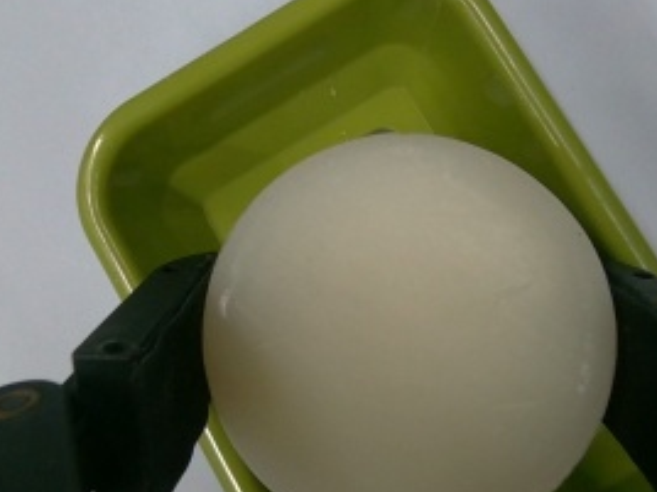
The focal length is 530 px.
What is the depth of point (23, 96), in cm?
14.6
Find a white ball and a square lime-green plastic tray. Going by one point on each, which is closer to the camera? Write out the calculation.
White ball: pixel (413, 329), depth ≈ 7.0 cm
Square lime-green plastic tray: pixel (386, 52), depth ≈ 11.9 cm
Compare the depths: 7.0 < 11.9
Closer: white ball
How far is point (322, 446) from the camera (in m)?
0.070
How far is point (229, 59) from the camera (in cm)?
10.3
